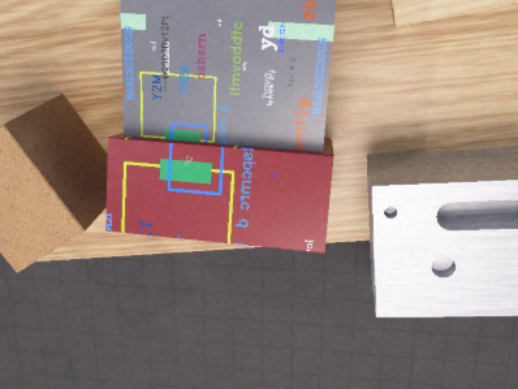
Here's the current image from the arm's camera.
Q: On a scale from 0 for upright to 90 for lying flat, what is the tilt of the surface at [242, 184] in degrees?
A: 80
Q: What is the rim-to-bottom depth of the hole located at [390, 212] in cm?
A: 0.7
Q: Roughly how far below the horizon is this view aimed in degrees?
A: 67
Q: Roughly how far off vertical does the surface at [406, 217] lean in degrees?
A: 90
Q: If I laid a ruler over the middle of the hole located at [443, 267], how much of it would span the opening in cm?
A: 1.2
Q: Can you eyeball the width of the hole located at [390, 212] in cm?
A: 0.7
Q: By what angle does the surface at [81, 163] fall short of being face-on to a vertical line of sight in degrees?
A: 90
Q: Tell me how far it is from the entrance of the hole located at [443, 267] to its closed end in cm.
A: 0.8
